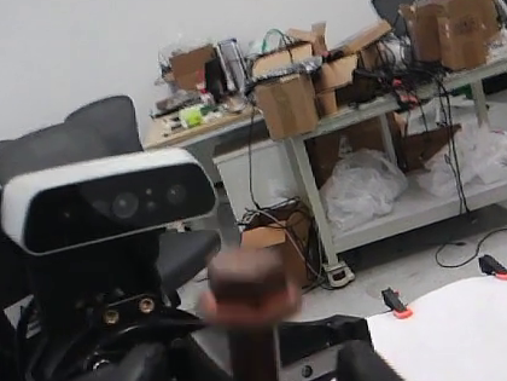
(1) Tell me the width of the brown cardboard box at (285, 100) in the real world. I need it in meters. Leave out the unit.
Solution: 0.19
